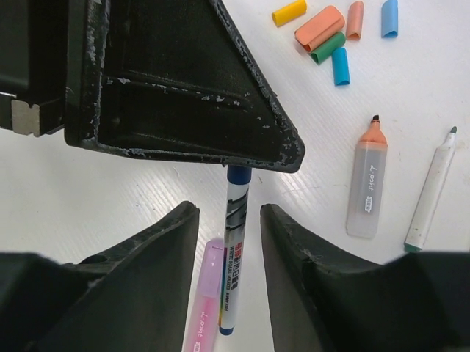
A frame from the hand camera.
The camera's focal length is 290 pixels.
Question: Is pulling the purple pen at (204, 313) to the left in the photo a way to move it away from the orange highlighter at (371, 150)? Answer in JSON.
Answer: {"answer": "yes"}

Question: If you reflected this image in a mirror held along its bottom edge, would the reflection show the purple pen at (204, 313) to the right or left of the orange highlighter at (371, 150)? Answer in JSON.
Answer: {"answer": "left"}

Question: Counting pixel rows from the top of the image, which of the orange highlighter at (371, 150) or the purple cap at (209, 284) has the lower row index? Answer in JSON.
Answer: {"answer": "the orange highlighter"}

